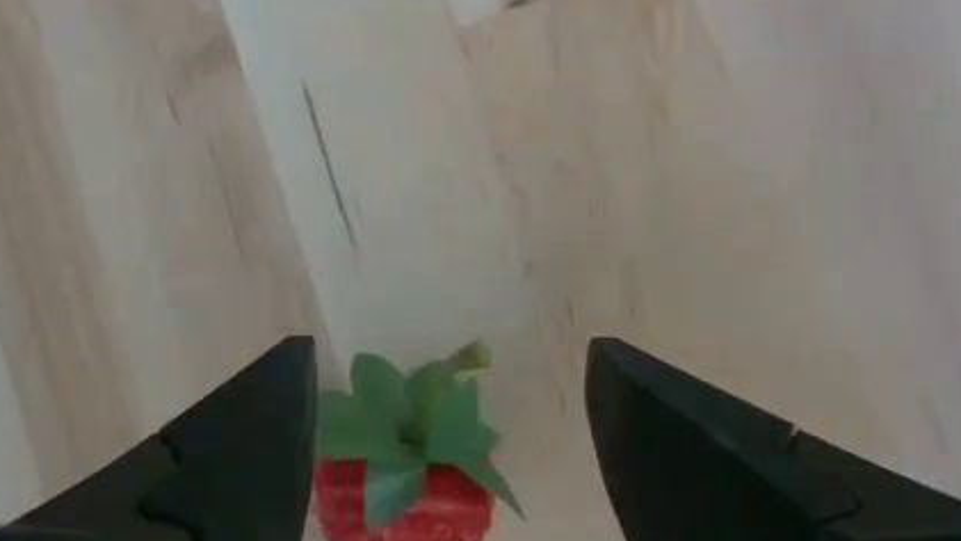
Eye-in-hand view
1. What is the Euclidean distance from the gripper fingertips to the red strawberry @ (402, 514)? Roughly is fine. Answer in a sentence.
The red strawberry @ (402, 514) sits 3 cm from the gripper's fingertips.
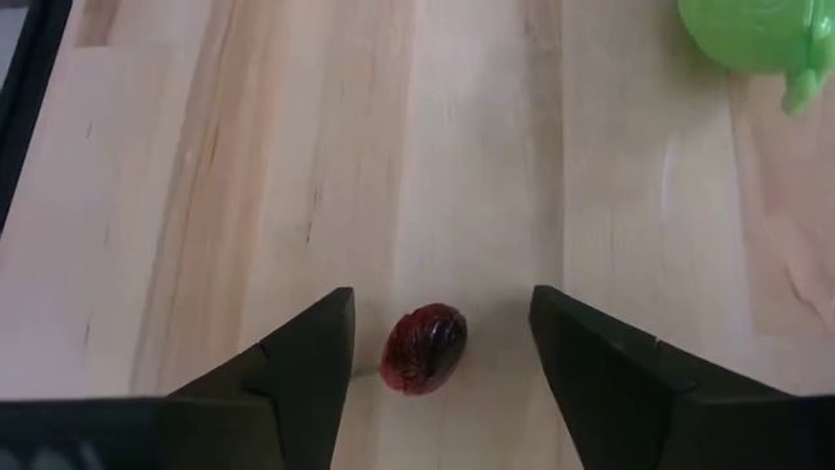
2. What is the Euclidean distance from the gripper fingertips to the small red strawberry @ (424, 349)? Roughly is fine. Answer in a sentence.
The small red strawberry @ (424, 349) sits 2 cm from the gripper's fingertips.
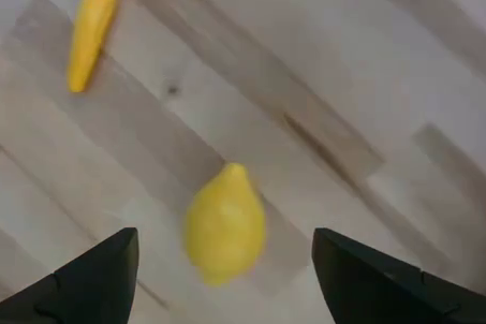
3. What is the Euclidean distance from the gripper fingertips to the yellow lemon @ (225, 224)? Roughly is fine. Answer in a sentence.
The yellow lemon @ (225, 224) sits 7 cm from the gripper's fingertips.
